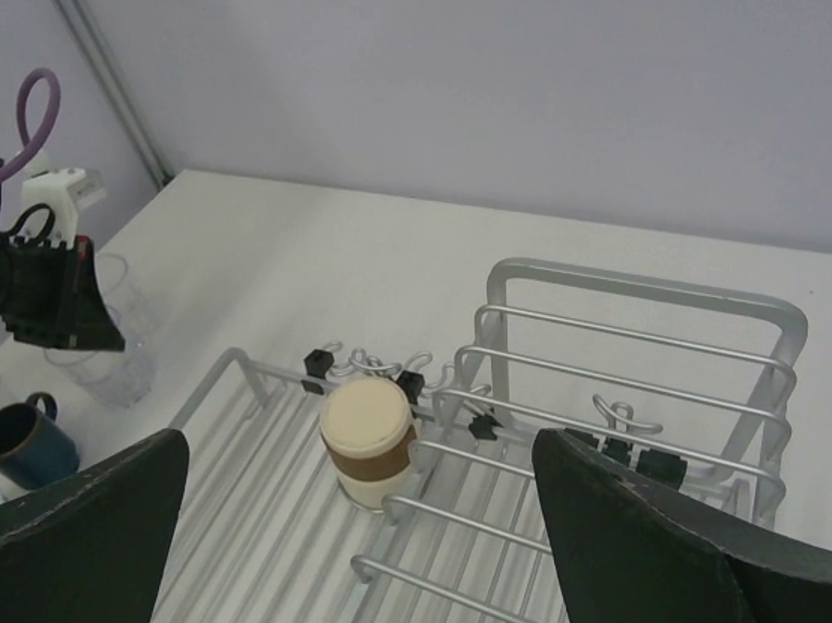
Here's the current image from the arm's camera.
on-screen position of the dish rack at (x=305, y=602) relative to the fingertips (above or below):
below
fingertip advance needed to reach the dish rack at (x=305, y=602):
7.1 cm
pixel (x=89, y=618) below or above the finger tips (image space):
below
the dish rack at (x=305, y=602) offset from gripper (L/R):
5.0 cm left
